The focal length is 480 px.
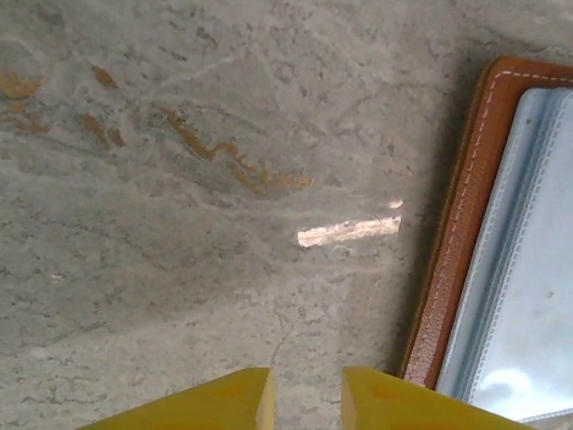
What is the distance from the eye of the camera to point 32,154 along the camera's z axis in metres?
0.087

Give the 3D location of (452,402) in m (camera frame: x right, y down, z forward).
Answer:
(0.026, 0.029, 0.073)

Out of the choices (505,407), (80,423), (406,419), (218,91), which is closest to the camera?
(406,419)

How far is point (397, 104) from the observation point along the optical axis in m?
0.103

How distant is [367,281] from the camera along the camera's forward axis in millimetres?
120

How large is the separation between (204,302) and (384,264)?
0.045 meters

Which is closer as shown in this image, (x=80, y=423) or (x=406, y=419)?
(x=406, y=419)

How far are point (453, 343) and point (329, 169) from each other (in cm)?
5.8

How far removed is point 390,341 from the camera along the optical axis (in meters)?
0.130

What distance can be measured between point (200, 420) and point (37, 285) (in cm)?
4.9

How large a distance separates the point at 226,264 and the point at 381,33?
0.192 feet

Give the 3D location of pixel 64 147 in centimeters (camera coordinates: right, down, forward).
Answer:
(-4.1, -1.2, 8.8)

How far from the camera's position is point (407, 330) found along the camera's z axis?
0.130 metres

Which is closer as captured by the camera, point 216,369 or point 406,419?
point 406,419

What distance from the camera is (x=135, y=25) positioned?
83 millimetres

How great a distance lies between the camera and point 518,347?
0.125m

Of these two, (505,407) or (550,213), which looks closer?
(550,213)

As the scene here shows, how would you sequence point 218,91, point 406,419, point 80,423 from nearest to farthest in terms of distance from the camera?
1. point 406,419
2. point 218,91
3. point 80,423

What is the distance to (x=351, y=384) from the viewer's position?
80 millimetres

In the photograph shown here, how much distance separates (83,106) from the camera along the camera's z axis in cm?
8.7

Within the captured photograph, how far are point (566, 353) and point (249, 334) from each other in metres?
0.090

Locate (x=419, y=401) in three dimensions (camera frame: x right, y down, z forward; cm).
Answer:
(2.1, 2.9, 7.3)
